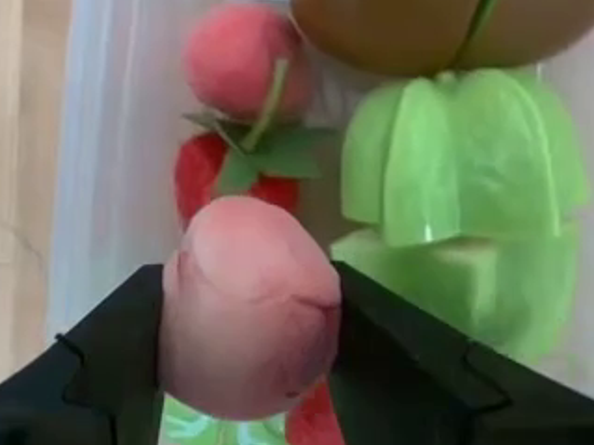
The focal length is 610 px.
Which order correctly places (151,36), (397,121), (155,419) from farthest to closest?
(151,36) > (397,121) > (155,419)

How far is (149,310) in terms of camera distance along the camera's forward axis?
8.4cm

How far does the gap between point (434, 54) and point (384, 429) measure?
2.90 inches

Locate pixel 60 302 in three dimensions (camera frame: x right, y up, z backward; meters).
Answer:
(-0.075, -0.026, -0.182)

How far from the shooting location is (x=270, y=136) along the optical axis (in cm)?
14.4

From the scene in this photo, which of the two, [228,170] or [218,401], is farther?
[228,170]

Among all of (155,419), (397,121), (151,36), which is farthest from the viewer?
(151,36)

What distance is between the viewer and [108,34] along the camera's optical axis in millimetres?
171

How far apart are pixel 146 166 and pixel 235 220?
0.293 ft

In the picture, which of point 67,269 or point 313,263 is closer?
point 313,263

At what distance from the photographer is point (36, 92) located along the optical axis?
6.88 inches

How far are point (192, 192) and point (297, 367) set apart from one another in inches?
2.54

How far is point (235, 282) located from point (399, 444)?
0.029m

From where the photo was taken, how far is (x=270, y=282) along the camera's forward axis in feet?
0.292

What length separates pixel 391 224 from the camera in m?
0.121

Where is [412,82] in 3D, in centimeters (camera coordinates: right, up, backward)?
(2.2, 2.8, -12.4)

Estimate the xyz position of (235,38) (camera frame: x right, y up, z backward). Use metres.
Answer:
(-0.015, 0.044, -0.140)

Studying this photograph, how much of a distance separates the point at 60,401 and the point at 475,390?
4.2 cm

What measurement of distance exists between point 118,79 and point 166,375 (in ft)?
0.364

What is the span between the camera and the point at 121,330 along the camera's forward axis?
7.6 cm

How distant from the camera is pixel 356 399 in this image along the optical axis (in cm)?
9.0

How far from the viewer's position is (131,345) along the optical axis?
7.2 centimetres

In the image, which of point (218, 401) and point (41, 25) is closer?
point (218, 401)
